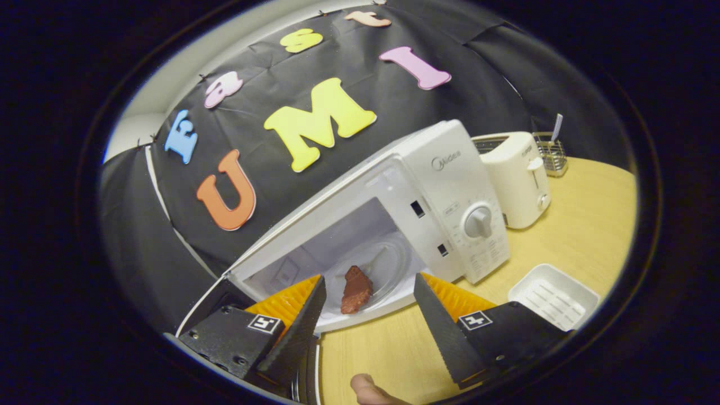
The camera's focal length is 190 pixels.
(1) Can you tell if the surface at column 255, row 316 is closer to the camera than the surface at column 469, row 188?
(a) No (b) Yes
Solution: b
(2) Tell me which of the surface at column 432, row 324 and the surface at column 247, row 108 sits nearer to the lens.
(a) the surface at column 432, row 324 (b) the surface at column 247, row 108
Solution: a
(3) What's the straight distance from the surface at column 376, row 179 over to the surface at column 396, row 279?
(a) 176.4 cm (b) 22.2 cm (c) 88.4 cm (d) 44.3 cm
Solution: b
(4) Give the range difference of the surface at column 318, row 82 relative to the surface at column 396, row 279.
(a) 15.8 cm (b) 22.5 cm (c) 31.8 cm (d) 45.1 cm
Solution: b
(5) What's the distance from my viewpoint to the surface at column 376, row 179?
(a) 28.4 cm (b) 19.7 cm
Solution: b
